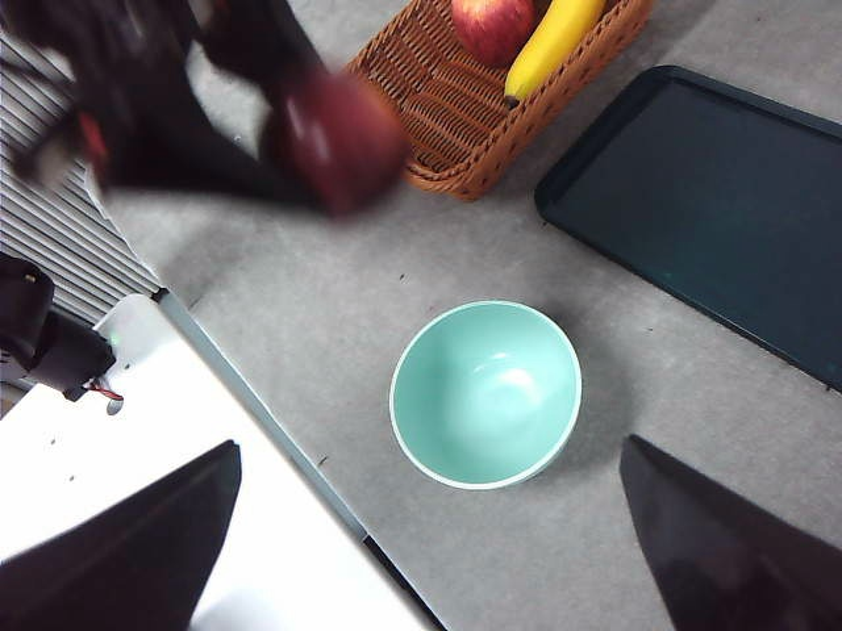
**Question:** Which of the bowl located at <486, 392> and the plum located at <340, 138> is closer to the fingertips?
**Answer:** The plum sits closer.

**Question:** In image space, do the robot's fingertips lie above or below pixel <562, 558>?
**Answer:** The robot's fingertips appear above pixel <562, 558> in the photo.

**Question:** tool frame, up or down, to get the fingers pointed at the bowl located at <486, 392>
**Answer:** Move down.

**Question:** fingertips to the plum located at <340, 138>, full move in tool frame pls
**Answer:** Shift 3.7 cm left, 5.2 cm up and 14.2 cm forward.

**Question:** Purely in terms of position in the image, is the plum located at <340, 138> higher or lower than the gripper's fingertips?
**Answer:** In the image, the plum located at <340, 138> appears higher than the gripper's fingertips.

